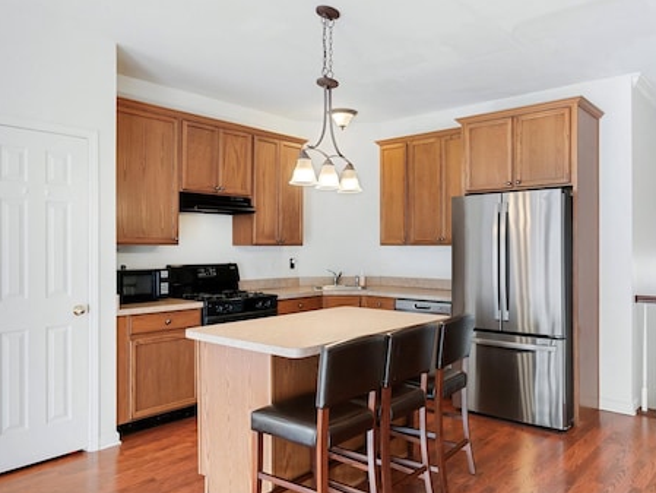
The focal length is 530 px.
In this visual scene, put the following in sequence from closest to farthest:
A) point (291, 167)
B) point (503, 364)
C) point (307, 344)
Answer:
1. point (307, 344)
2. point (503, 364)
3. point (291, 167)

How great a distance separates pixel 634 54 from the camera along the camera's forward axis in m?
3.69

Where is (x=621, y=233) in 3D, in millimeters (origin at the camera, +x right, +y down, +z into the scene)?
(2360, -106, 4106)

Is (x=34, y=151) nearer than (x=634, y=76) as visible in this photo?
Yes

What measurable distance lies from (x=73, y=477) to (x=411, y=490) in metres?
1.92

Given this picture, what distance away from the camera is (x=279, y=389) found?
2.47 metres

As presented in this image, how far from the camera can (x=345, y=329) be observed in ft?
8.73

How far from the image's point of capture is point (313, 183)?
2.97m

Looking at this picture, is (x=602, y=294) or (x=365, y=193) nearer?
(x=602, y=294)

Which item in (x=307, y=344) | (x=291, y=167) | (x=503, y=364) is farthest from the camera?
(x=291, y=167)

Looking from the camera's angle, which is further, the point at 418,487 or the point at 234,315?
the point at 234,315

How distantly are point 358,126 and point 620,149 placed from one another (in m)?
2.80

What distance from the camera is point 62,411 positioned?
3348 mm

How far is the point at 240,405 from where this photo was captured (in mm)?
2563

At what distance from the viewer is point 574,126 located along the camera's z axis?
3.80 meters

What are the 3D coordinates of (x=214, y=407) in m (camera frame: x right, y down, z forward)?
(-0.58, 0.83, 2.72)

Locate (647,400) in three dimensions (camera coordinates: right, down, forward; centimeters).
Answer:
(281, 134, 440)

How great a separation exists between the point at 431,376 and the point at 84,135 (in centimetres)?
262

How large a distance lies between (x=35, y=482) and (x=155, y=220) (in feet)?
6.52

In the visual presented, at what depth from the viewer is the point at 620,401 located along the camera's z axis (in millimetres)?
4061

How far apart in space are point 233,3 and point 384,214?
2.89 meters

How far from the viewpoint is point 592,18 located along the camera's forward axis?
3138 mm

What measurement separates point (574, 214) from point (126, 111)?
341 centimetres
